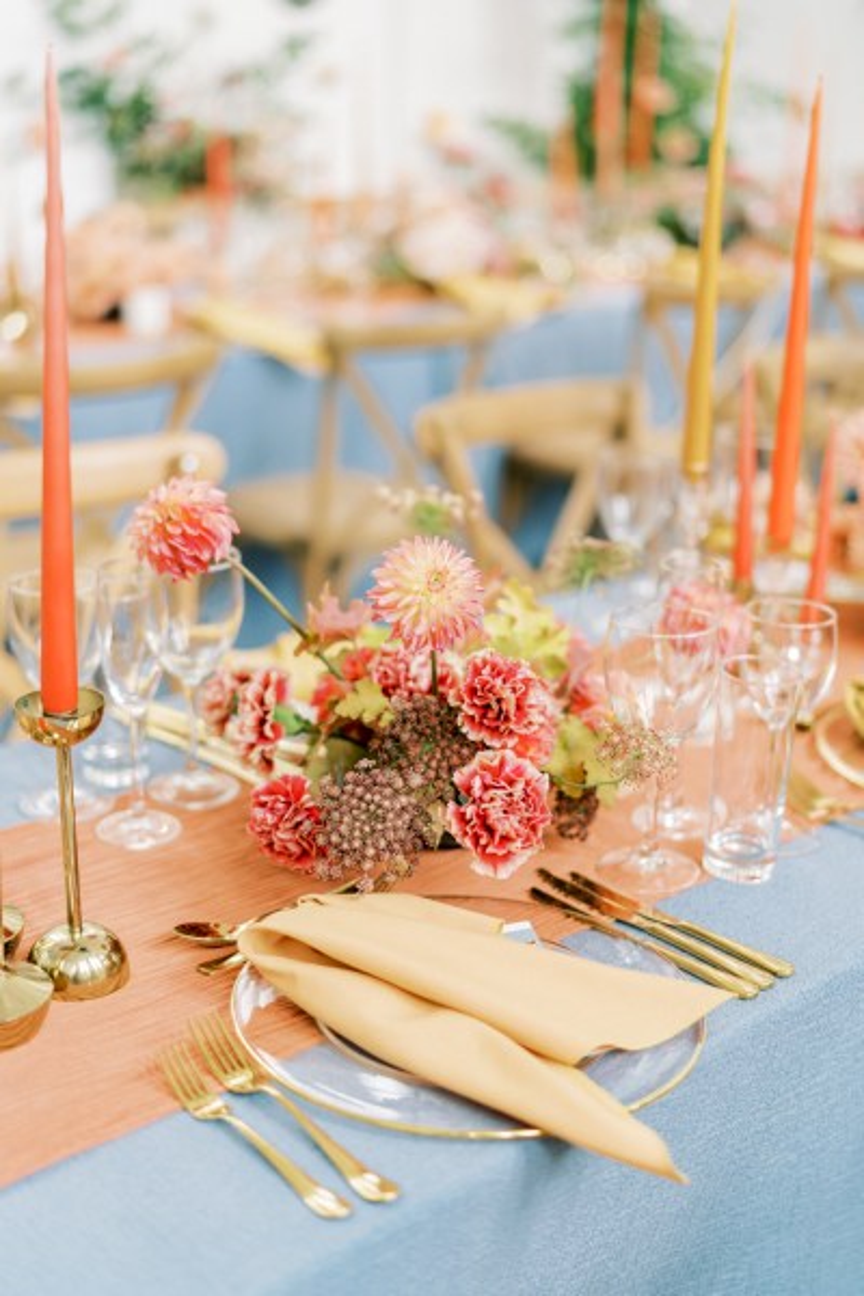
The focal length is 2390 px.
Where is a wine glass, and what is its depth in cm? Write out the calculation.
Position in the image: (132, 687)
Edge pixels: (126, 560), (139, 849)
Size in the image = sqrt((139 - 126)^2 + (849 - 560)^2) = 289 px
Physical size ≈ 21.3 cm
Distance from the camera = focal length * physical size / size in the image = 2390 * 21.3 / 289 = 176.1 cm
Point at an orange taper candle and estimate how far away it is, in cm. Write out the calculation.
Position in the image: (55, 450)
Edge pixels: (48, 55), (61, 709)
Size in the image = sqrt((61 - 48)^2 + (709 - 55)^2) = 654 px
Physical size ≈ 37.6 cm
Distance from the camera = focal length * physical size / size in the image = 2390 * 37.6 / 654 = 137.4 cm
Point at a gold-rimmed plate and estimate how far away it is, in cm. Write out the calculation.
Position in the image: (426, 1100)
Edge pixels: (266, 1065), (698, 1053)
Size in the image = sqrt((698 - 266)^2 + (1065 - 1053)^2) = 432 px
Physical size ≈ 25.7 cm
Distance from the camera = focal length * physical size / size in the image = 2390 * 25.7 / 432 = 142.2 cm
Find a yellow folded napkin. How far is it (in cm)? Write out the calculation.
Position in the image: (478, 1007)
Edge pixels: (253, 925), (677, 1171)
Size in the image = sqrt((677 - 253)^2 + (1171 - 925)^2) = 490 px
Physical size ≈ 29.9 cm
Distance from the camera = focal length * physical size / size in the image = 2390 * 29.9 / 490 = 145.8 cm
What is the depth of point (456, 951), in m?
1.498
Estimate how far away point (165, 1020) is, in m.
1.482
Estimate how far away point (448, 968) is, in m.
1.477
